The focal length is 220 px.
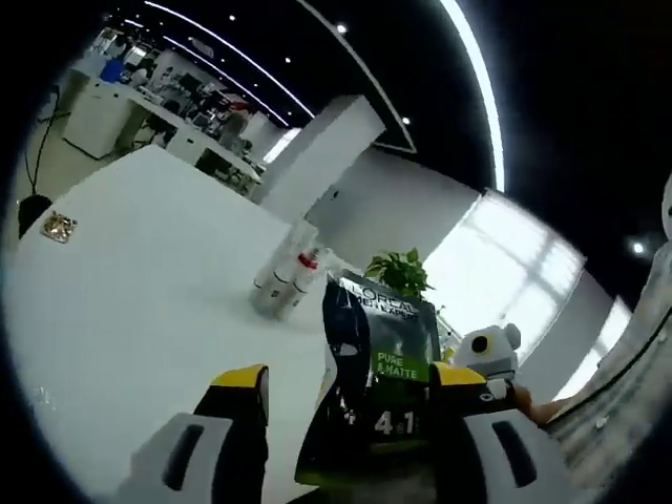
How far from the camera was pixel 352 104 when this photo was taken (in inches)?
91.91

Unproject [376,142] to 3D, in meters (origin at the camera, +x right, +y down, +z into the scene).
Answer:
(0.550, -2.253, 3.568)

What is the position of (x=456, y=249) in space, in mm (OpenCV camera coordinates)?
(1338, -203, 2462)

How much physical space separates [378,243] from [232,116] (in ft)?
10.99

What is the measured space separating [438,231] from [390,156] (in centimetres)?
173.4

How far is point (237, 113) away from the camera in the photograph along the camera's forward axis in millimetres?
2878

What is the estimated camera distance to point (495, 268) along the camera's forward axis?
2130 mm

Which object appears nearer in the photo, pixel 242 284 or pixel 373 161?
pixel 242 284

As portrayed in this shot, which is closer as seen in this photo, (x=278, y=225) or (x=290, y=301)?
(x=290, y=301)

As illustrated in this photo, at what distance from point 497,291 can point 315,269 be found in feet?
7.81

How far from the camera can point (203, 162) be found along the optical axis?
2469 millimetres

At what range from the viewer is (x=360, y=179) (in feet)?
11.80

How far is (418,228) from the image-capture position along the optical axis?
9.120ft

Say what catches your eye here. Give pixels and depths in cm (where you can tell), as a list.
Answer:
- potted plant (399, 275): 114.6 cm
- white table (137, 273)

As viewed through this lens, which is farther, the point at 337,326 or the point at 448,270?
the point at 448,270

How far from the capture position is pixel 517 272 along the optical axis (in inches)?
77.13

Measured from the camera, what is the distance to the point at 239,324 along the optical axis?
321 millimetres

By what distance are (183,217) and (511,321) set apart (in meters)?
2.68
